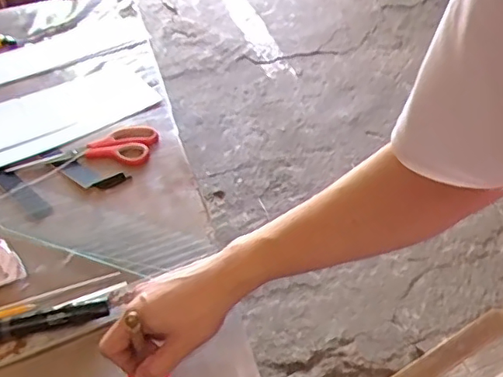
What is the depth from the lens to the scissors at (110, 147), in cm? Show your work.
Opposite edges: (6, 193), (159, 139)
True size across the line of sight ≈ 22.9 cm
Size in pixels = √((159 - 6)² + (193 - 139)²) = 162 px
Focal length ≈ 550 px
Distance = focal length × true size / size in pixels = 550 × 22.9 / 162 = 77.7 cm
